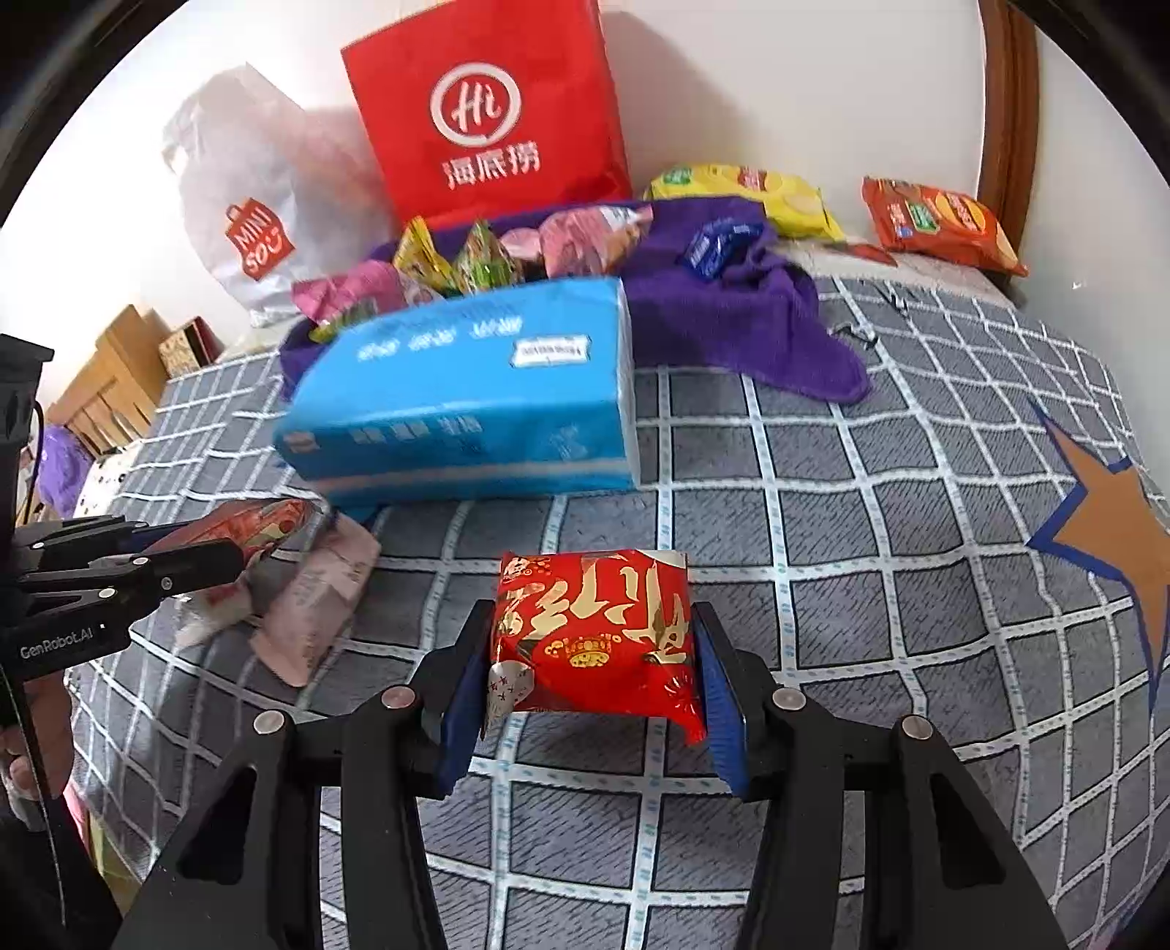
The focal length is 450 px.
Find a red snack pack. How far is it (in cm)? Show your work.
Pixel: (586, 631)
Endpoints: (491, 639), (694, 648)
Span in the image = √((694 - 491)² + (648 - 639)²) = 203 px
True span ≈ 4.6 cm
Distance = focal length × true span / span in the image = 450 × 4.6 / 203 = 10.2 cm
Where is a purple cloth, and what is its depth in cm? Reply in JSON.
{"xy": [753, 321], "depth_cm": 19.7}
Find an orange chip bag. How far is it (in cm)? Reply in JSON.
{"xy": [920, 219], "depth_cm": 29.4}
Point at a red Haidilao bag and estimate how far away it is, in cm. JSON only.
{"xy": [485, 153], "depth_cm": 30.9}
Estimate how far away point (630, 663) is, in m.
0.090
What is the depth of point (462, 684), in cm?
8.2
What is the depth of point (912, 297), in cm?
24.1
